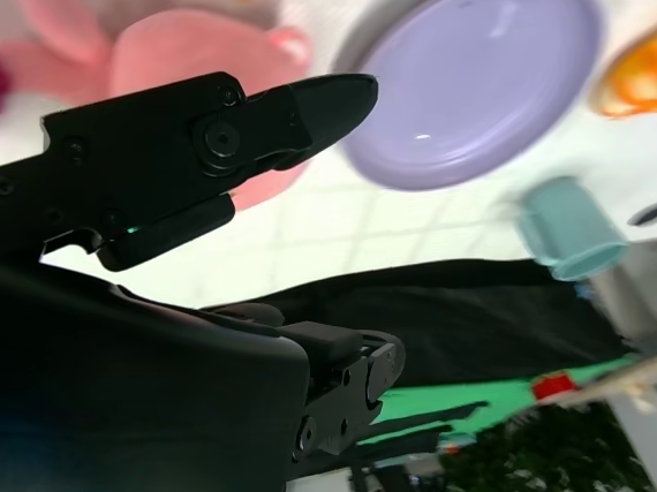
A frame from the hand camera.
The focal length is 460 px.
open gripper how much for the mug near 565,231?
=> 85 mm.
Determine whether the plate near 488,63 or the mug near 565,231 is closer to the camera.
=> The plate.
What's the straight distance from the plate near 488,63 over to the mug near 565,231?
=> 225 mm.
